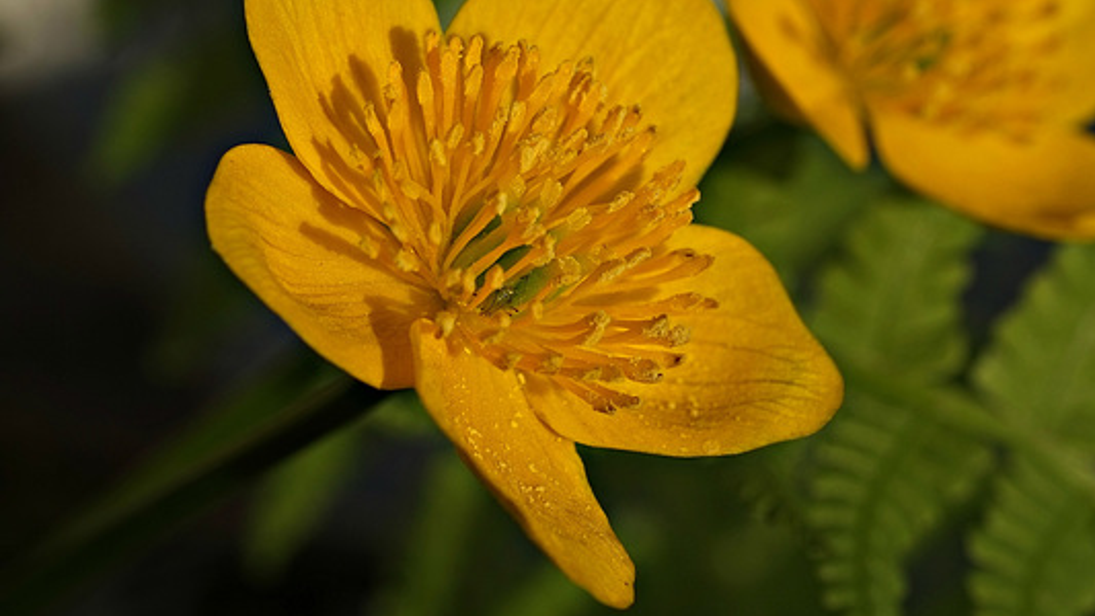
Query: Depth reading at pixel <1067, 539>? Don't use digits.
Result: Fourteen centimetres.
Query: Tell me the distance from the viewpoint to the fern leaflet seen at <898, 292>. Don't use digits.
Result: Fifteen centimetres.
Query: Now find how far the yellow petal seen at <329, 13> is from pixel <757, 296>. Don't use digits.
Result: Three centimetres.
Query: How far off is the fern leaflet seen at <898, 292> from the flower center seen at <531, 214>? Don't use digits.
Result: Four centimetres.
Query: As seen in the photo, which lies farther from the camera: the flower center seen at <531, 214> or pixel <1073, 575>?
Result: Pixel <1073, 575>.
